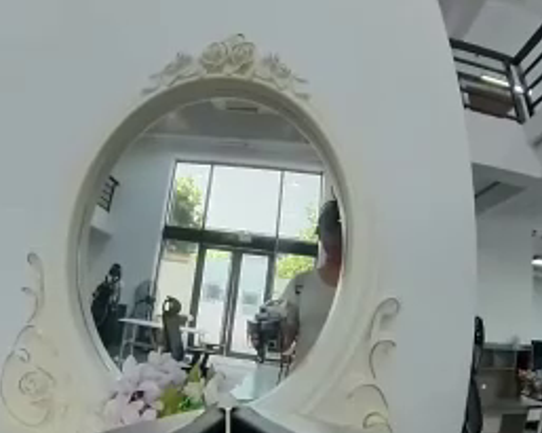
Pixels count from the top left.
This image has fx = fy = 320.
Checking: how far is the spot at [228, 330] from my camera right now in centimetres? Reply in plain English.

Seen from the camera, the spot at [228, 330] lies at a depth of 46.8cm.

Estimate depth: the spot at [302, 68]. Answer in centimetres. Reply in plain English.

The distance from the camera to the spot at [302, 68] is 60.3cm.

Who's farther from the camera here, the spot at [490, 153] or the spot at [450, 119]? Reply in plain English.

In terms of distance to the camera, between the spot at [490, 153] and the spot at [450, 119] the larger belongs to the spot at [490, 153].

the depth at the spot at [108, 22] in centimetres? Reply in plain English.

The estimated depth of the spot at [108, 22] from the camera is 63.4cm.

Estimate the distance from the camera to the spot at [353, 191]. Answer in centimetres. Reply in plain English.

In this image, the depth of the spot at [353, 191] is roughly 49.2cm.

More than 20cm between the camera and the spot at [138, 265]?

Yes

